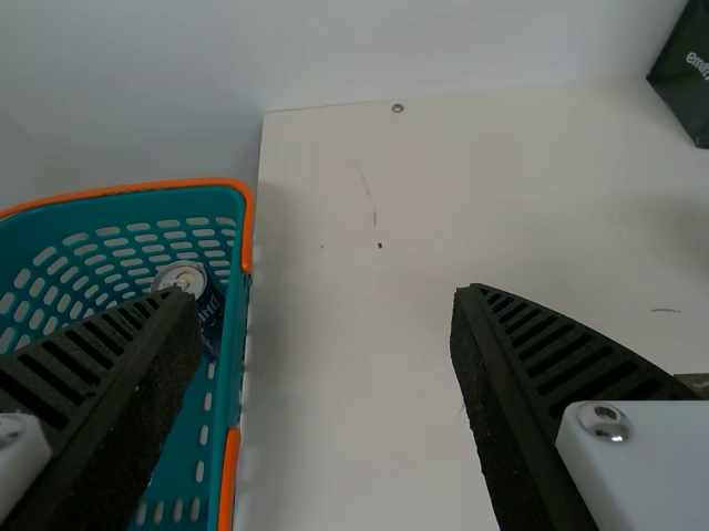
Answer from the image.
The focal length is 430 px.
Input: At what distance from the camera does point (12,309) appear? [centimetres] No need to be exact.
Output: 42 centimetres
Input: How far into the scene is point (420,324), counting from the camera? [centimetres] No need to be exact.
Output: 38 centimetres
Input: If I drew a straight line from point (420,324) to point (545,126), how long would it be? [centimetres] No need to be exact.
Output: 29 centimetres
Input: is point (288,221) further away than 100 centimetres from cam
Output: Nope
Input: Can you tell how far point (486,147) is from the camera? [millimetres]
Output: 490 millimetres
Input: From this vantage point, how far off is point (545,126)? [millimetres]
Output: 501 millimetres
